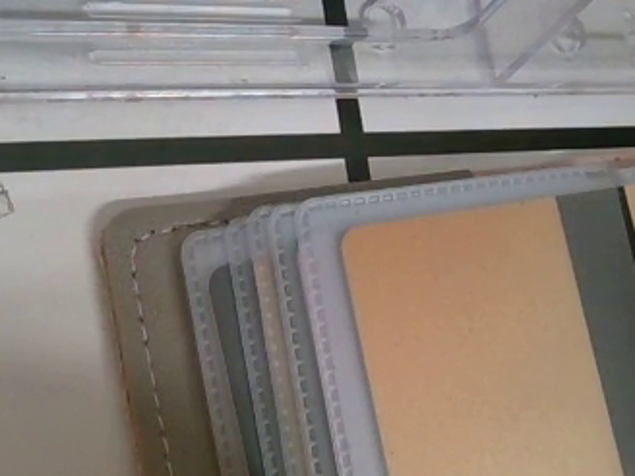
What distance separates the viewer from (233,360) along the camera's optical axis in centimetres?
10.1

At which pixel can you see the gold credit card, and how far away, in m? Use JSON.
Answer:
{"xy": [481, 376], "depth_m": 0.102}

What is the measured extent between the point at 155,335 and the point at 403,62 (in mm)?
59

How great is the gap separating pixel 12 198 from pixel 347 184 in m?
0.048

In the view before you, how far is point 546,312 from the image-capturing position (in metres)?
0.108

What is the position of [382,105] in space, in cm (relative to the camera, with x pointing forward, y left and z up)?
(12.1, -1.0, 2.1)

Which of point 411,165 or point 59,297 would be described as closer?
point 59,297

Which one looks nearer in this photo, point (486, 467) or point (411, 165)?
point (486, 467)

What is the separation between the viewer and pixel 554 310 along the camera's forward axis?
10.9cm

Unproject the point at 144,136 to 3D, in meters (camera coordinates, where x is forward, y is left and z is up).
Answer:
(0.104, 0.024, 0.014)

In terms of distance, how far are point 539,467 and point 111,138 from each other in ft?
0.238

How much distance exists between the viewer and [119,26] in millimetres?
105

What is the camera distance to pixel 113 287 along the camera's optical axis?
0.099 m

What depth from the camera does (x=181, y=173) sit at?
0.106 m

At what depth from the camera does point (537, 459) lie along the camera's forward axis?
0.103 metres

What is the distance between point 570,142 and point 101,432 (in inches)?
3.61

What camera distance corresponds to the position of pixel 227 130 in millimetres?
110
